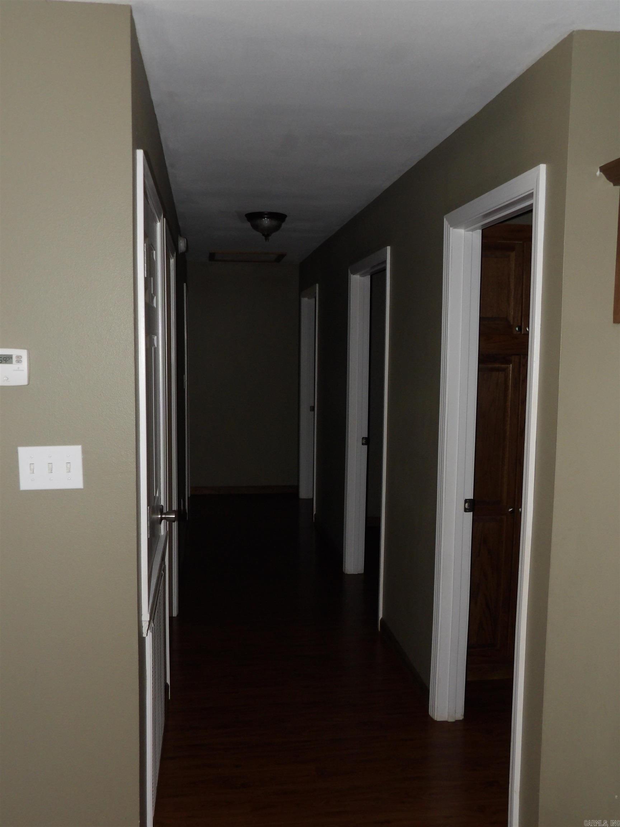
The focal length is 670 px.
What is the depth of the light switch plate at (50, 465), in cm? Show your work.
Edge pixels: (18, 467), (82, 467)
Actual span ≈ 16.7 cm
Span in pixels = 82 − 18 = 64 px
Distance = focal length × actual span ÷ span in pixels = 670 × 16.7 ÷ 64 = 174.8 cm
